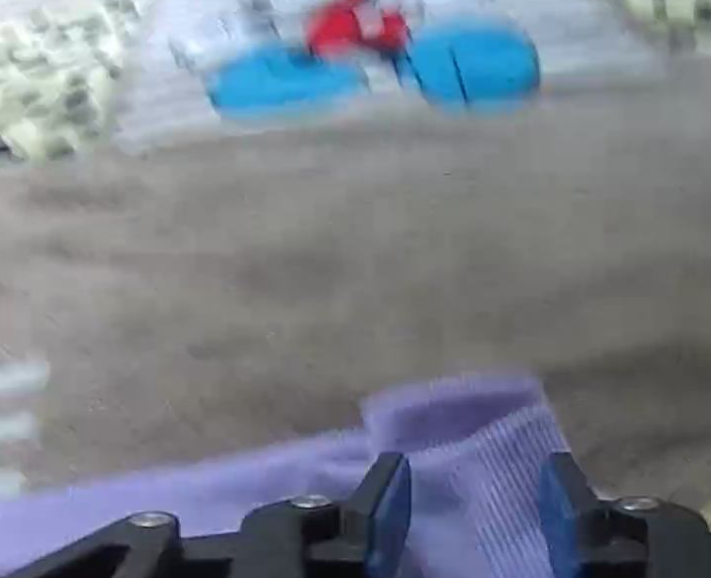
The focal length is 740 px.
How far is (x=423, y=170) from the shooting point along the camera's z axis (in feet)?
1.04

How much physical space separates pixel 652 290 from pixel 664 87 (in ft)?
0.56

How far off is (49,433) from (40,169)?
200 mm

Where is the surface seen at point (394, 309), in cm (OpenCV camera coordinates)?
(1.3, 0.7, 25.1)

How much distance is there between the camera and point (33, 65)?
52.1 cm

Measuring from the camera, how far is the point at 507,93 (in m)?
0.37

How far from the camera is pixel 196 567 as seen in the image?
3.80 inches

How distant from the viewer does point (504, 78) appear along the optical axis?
1.252 feet

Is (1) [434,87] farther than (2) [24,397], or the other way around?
(1) [434,87]

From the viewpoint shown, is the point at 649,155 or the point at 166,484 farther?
the point at 649,155

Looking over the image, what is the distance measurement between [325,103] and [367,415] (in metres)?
0.23

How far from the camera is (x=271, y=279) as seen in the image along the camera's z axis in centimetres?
27.3

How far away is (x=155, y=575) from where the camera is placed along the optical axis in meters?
0.09

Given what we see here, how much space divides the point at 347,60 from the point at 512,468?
1.026ft

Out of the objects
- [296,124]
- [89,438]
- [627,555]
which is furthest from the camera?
[296,124]

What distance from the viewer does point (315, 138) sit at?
0.35 meters

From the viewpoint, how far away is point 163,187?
13.28 inches

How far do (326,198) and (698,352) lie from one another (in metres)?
0.16

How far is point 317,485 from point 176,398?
72 millimetres

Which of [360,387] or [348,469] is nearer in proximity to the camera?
[348,469]

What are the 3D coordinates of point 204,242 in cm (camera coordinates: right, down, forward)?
(-6.2, -1.9, 29.8)

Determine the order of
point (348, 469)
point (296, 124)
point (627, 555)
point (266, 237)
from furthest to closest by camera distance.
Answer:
point (296, 124) > point (266, 237) > point (348, 469) > point (627, 555)

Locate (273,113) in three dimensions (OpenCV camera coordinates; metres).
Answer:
(-0.044, -0.091, 0.381)
